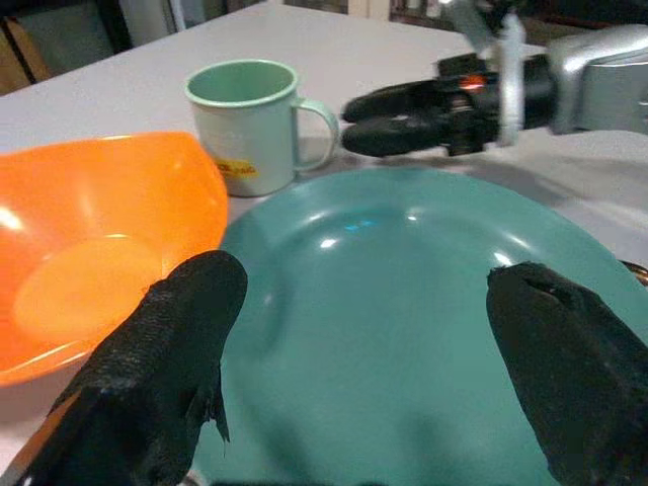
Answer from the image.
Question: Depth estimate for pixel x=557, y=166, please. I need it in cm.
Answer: approximately 34.6 centimetres

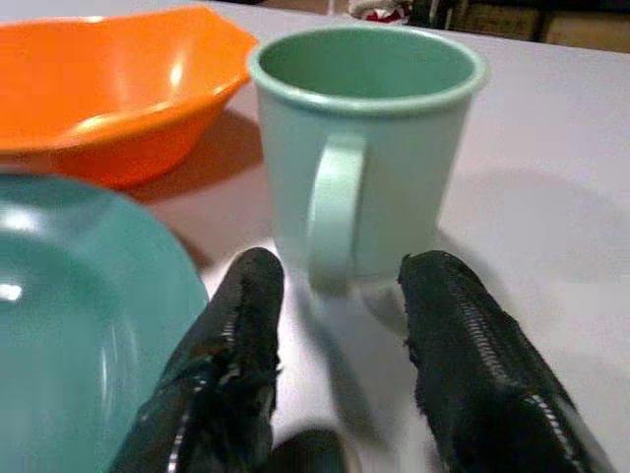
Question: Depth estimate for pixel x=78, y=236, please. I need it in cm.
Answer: approximately 16.2 centimetres

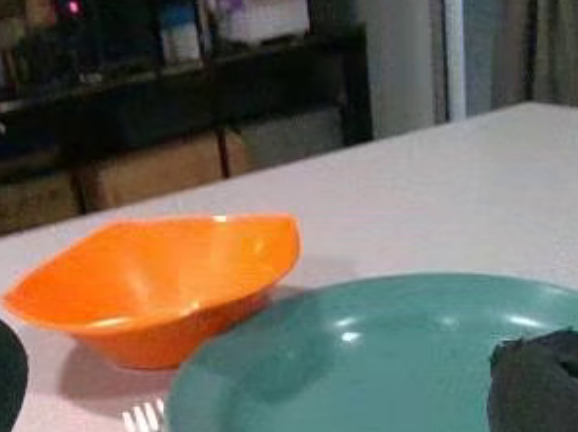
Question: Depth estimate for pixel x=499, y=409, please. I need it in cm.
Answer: approximately 10.1 centimetres

